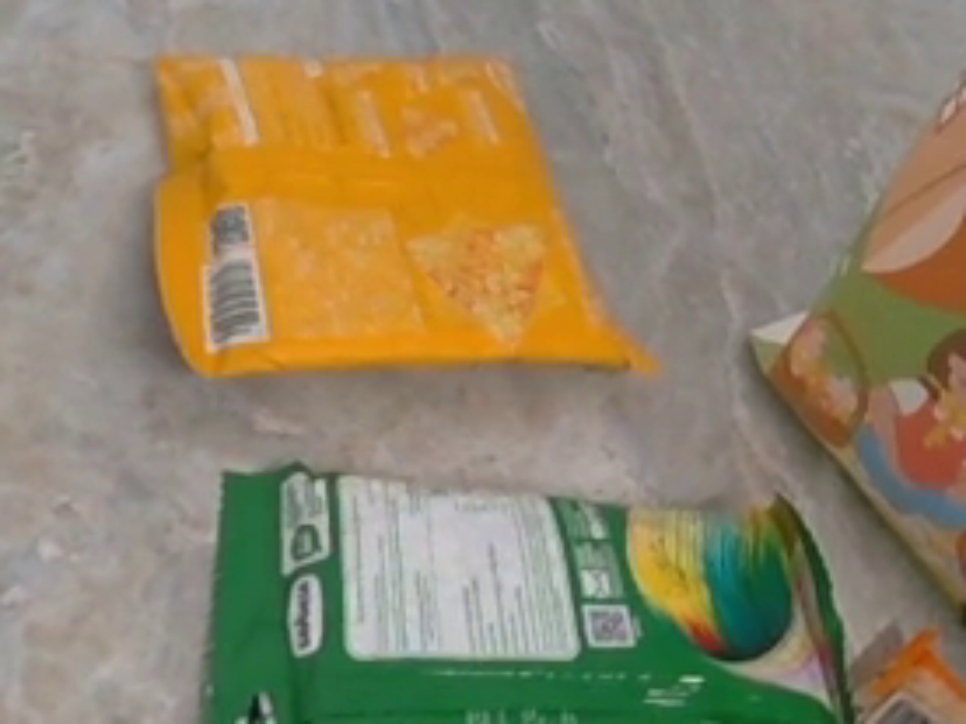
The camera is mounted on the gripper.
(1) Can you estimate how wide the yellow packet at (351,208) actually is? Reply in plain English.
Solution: Approximately 124 millimeters.
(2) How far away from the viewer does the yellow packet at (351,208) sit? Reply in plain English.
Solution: About 411 millimeters from the camera.
